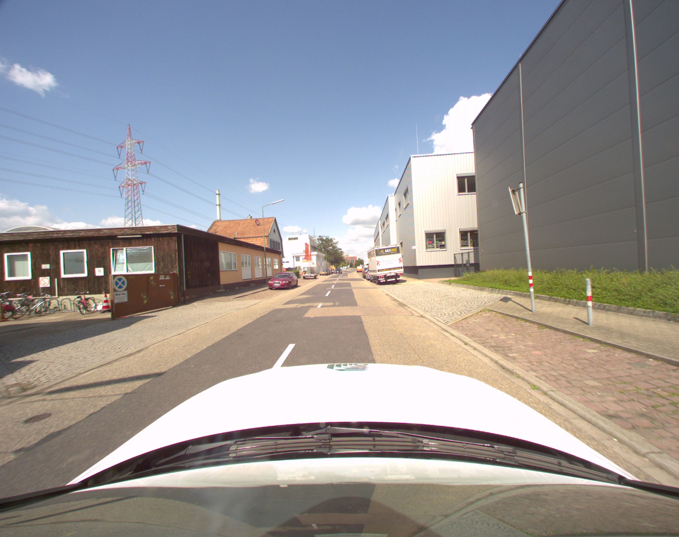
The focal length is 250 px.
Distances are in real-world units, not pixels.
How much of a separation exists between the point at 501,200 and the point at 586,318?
35.5ft

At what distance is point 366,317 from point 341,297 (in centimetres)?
508

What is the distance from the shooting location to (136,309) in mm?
10652

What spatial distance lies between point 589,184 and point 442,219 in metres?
13.8

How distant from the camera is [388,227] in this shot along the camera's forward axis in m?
37.7

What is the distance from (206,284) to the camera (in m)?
16.0

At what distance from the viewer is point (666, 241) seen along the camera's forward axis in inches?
268

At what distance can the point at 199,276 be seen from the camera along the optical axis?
15.2 meters

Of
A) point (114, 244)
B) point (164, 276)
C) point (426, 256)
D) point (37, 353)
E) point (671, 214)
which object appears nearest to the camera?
point (37, 353)

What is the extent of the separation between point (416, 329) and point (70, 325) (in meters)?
11.9

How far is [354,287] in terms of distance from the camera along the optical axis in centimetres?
2017

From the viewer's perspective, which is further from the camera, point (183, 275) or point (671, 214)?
point (183, 275)

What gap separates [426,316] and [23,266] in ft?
67.6

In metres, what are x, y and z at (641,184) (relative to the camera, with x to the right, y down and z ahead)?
(8.55, -2.33, 7.30)

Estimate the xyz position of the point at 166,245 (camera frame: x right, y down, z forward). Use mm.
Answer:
(-9271, -1091, 13248)

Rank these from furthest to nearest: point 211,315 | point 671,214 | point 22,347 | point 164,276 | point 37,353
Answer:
point 164,276
point 211,315
point 671,214
point 22,347
point 37,353

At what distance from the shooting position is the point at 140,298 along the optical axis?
10.9 metres

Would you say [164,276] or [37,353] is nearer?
[37,353]

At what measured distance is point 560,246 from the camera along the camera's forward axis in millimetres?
10409

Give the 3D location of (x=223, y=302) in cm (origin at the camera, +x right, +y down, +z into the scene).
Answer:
(-664, 191, 1391)

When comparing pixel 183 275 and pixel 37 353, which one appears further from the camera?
pixel 183 275

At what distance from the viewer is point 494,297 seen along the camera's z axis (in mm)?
9615

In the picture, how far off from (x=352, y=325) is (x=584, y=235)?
926 centimetres
